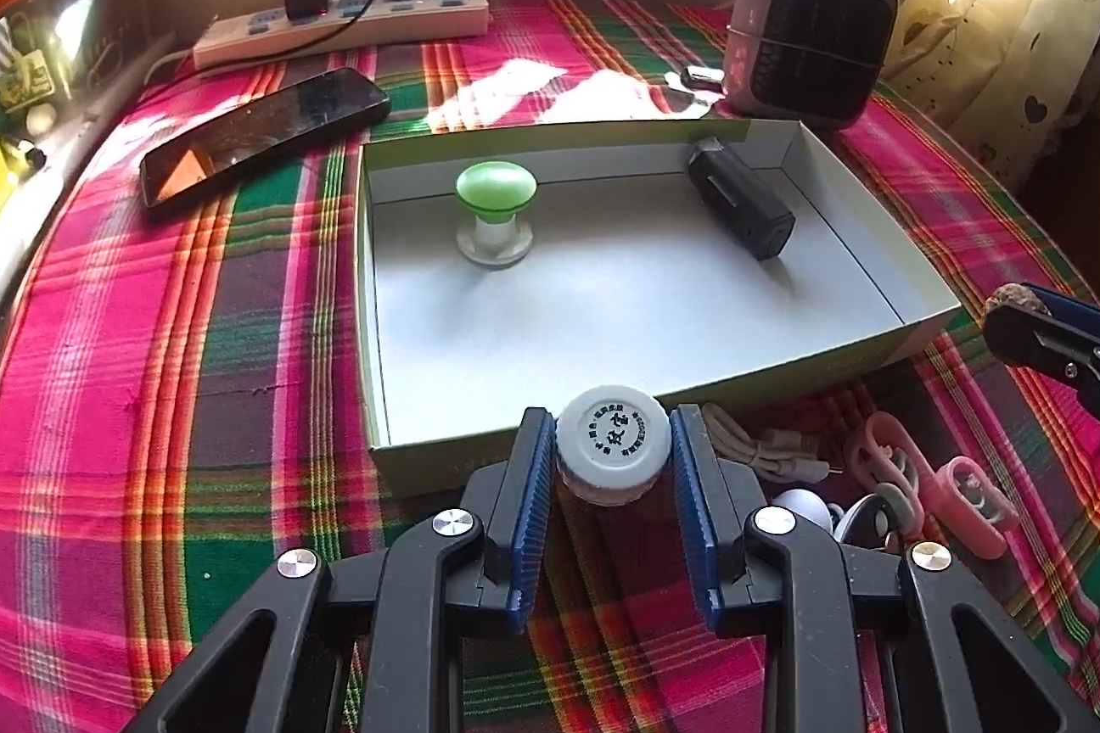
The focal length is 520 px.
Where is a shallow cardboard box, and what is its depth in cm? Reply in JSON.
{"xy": [406, 306], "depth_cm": 19.2}
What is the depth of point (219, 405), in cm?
15.0
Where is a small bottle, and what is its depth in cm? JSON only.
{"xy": [611, 458], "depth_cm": 11.0}
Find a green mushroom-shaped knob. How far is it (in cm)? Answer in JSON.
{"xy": [493, 213], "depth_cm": 19.5}
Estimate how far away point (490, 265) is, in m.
0.214
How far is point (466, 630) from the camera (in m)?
0.063
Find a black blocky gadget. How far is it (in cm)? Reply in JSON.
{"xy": [741, 209], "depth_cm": 23.9}
